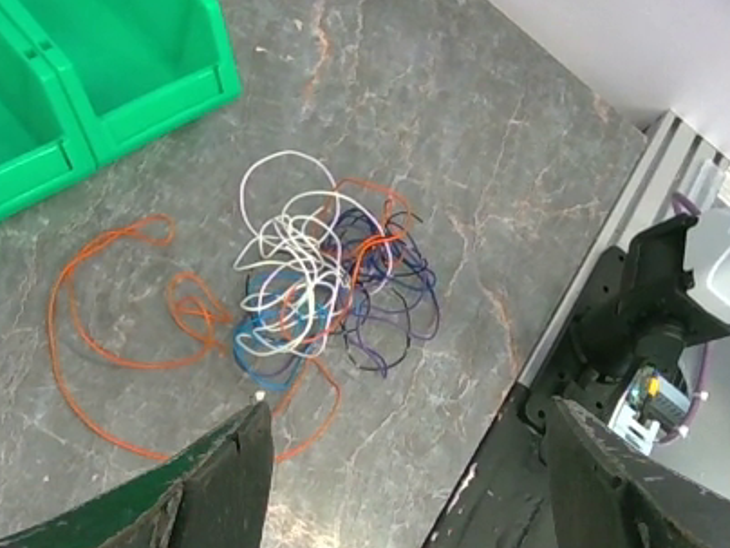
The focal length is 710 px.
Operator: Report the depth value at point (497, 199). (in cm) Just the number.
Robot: 61.8
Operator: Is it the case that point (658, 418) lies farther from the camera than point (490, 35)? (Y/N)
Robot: N
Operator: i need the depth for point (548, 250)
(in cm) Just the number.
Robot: 61.5
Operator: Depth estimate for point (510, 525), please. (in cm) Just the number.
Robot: 49.7
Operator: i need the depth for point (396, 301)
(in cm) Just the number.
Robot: 54.5
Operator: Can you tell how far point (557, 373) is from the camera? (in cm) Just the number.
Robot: 55.6
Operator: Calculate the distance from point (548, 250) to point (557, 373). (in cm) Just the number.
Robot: 11.7
